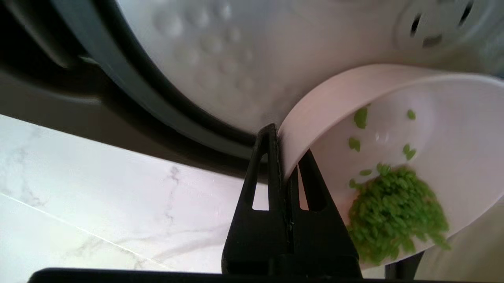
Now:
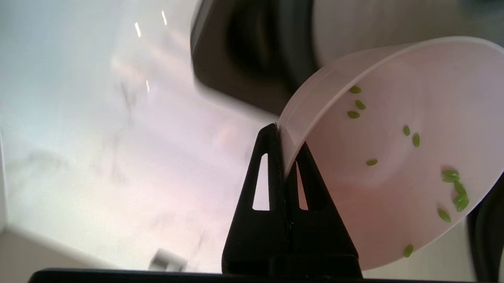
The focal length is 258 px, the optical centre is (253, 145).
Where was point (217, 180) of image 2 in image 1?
[143, 206]
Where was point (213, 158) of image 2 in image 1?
[135, 182]
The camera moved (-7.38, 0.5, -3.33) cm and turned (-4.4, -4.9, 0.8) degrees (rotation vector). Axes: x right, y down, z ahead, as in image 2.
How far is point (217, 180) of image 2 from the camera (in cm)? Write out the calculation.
In image 1: (143, 206)
Lens distortion: small
Corrected for the turn = (143, 206) rotated by (4.4, 4.9, -0.8) degrees = (170, 185)
Parallax in x = 170 - 217 = -47 px
Pixels from centre = 170 - 253 = -83 px
Depth = (focal length * move right - pixels from centre * move ahead) / parallax = (258 * (-7.38) - (-83) * (-3.33)) / (-47) = (-1904.04 - 276.39) / (-47) = -2180.43 / (-47) = 46.4 cm
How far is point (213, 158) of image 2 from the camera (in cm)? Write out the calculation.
In image 1: (135, 182)
Lens distortion: small
Corrected for the turn = (135, 182) rotated by (4.4, 4.9, -0.8) degrees = (162, 162)
Parallax in x = 162 - 213 = -51 px
Pixels from centre = 162 - 253 = -91 px
Depth = (focal length * move right - pixels from centre * move ahead) / parallax = (258 * (-7.38) - (-91) * (-3.33)) / (-51) = (-1904.04 - 303.03) / (-51) = -2207.07 / (-51) = 43.3 cm
